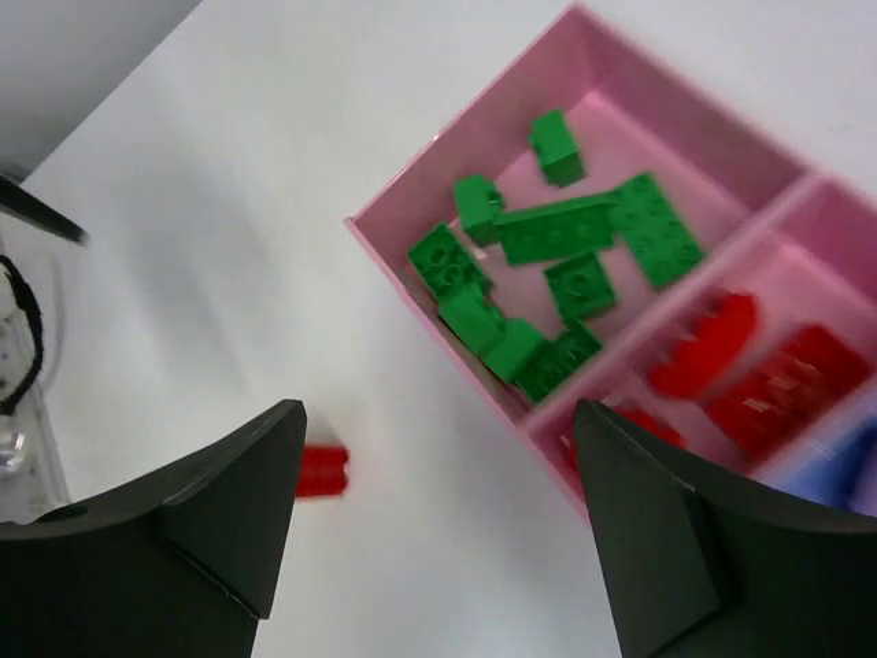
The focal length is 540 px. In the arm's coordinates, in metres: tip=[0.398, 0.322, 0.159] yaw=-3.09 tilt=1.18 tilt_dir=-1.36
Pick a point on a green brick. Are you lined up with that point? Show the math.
Green brick: pixel (665, 247)
Going straight down, the gripper lands at: (516, 444)
Gap right in the image ≈ 0.073 m
Gap up in the image ≈ 0.105 m
Image right, in the arm's axes = (cos(yaw), sin(yaw)) = (cos(-3.09), sin(-3.09)) = (-0.999, -0.052)
Image up, in the arm's axes = (-sin(yaw), cos(yaw)) = (0.052, -0.999)
Move = gap right · image right + gap up · image up = 0.073 · (-0.999, -0.052) + 0.105 · (0.052, -0.999) = (-0.067, -0.109) m
Goal = tip + move = (0.398, 0.322) + (-0.067, -0.109) = (0.331, 0.213) m
Length of the move = √((-0.067)² + (-0.109)²) = 0.128 m
Lined up (within 0.02 m)? 0.128 ≥ 0.02, so no
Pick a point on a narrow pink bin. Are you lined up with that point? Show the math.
Narrow pink bin: pixel (817, 232)
Going straight down, the gripper lands at: (516, 444)
Gap right in the image ≈ 0.138 m
Gap up in the image ≈ 0.095 m
Image right, in the arm's axes = (cos(yaw), sin(yaw)) = (cos(-3.09), sin(-3.09)) = (-0.999, -0.052)
Image up, in the arm's axes = (-sin(yaw), cos(yaw)) = (0.052, -0.999)
Move = gap right · image right + gap up · image up = 0.138 · (-0.999, -0.052) + 0.095 · (0.052, -0.999) = (-0.133, -0.102) m
Goal = tip + move = (0.398, 0.322) + (-0.133, -0.102) = (0.265, 0.220) m
Length of the move = √((-0.133)² + (-0.102)²) = 0.168 m
Lined up (within 0.02 m)? 0.168 ≥ 0.02, so no
